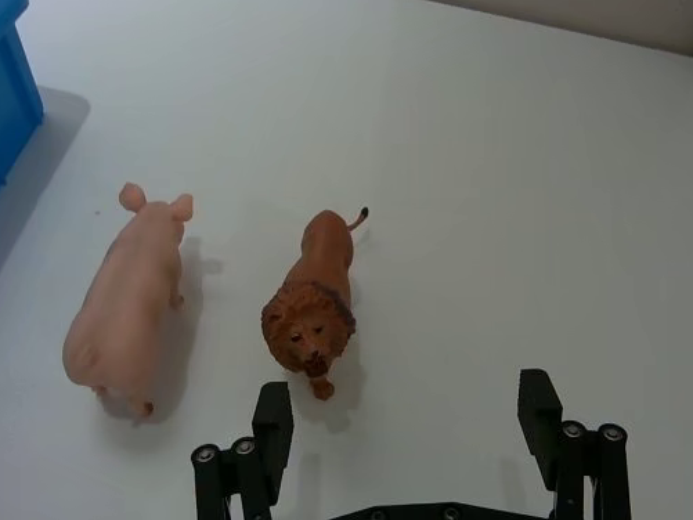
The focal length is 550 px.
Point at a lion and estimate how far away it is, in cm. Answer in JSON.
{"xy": [317, 296], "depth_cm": 18.8}
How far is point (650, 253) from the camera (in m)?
0.33
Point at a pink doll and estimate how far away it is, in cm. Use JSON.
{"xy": [121, 325], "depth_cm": 19.4}
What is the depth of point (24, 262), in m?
0.25
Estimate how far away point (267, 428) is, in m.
0.15
